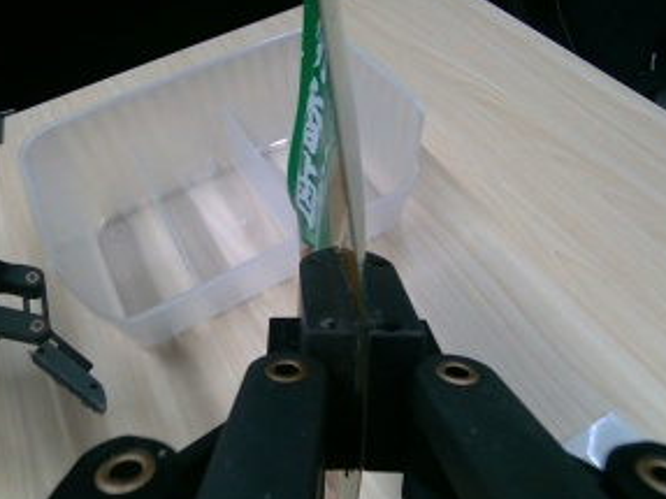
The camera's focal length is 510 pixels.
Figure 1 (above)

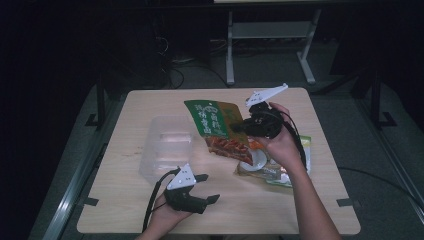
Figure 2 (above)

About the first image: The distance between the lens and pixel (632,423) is 29.4 cm.
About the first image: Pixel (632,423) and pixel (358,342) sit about 28.4 cm from each other.
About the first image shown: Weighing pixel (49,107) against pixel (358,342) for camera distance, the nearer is pixel (358,342).
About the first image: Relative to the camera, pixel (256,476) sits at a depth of 5.1 cm.
